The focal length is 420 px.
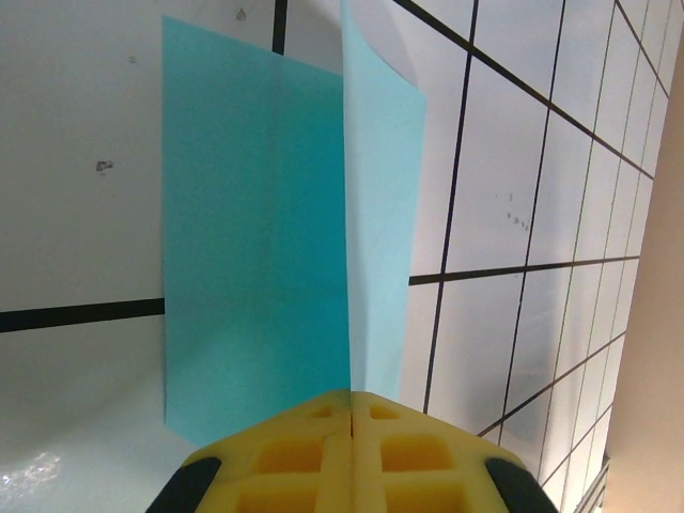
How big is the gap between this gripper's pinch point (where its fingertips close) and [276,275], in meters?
0.047

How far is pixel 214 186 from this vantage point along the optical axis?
0.347ft

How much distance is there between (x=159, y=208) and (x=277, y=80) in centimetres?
4.7

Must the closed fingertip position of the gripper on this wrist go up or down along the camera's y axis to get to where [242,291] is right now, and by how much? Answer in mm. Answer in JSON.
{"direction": "up", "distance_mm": 25}

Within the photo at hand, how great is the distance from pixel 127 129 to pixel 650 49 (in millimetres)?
508

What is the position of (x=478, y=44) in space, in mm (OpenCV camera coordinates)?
(61, -94, 184)

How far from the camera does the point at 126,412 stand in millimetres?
99

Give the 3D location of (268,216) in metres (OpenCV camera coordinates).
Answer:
(-0.020, -0.012, 0.119)

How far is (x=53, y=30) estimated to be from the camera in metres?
0.078

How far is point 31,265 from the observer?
0.081 m

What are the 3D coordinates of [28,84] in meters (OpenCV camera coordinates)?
(-0.057, -0.032, 0.076)

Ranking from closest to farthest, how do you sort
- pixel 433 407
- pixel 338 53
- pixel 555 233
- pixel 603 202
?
pixel 338 53 < pixel 433 407 < pixel 555 233 < pixel 603 202

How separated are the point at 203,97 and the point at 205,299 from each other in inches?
1.96

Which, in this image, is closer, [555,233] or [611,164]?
[555,233]

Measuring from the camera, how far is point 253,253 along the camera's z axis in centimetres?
11.7

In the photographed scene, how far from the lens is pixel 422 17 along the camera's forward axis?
154 millimetres

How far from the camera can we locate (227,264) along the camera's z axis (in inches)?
4.39

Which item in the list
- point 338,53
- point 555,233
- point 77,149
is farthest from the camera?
point 555,233

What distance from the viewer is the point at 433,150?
0.172 metres

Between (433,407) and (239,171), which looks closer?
(239,171)

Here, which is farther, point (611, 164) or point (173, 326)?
point (611, 164)

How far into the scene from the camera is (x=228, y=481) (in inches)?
2.32

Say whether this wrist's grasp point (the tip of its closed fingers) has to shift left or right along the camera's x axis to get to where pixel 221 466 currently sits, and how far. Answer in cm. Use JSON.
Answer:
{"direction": "left", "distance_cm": 1.9}

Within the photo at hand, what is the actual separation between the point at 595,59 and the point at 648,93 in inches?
7.77

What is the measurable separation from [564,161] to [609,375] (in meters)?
0.364

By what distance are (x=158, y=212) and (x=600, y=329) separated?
0.477 metres

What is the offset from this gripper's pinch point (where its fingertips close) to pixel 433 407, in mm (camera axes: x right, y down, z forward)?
(44, 38, 112)
